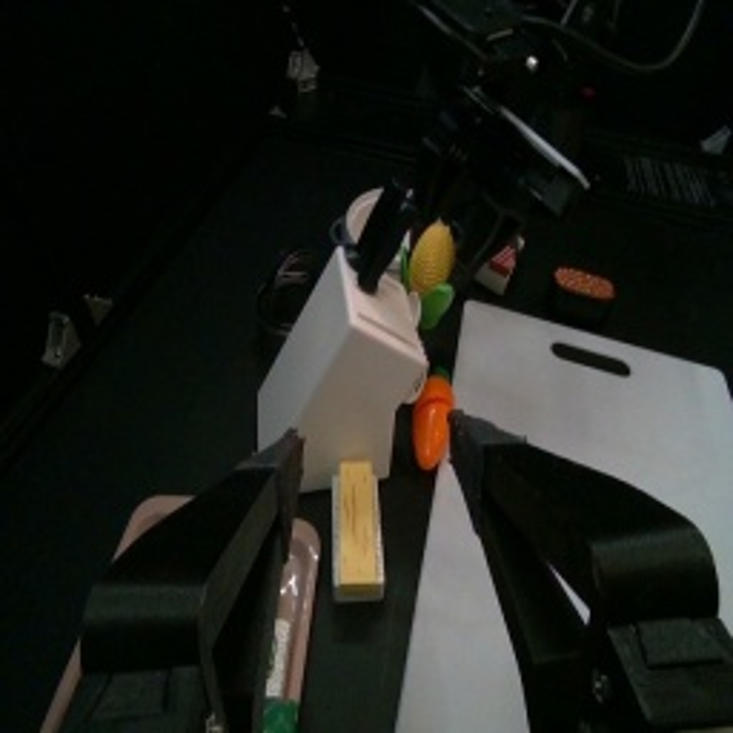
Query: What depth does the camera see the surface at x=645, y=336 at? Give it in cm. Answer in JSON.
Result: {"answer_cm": 49.3}
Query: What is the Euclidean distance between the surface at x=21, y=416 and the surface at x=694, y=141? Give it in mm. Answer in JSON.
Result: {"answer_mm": 949}
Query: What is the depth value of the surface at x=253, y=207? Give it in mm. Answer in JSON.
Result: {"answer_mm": 591}
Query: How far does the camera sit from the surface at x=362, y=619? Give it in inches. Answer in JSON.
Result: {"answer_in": 12.5}
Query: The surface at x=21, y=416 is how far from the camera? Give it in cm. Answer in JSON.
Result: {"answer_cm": 38.2}
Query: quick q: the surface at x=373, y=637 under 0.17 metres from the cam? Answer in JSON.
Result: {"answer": false}
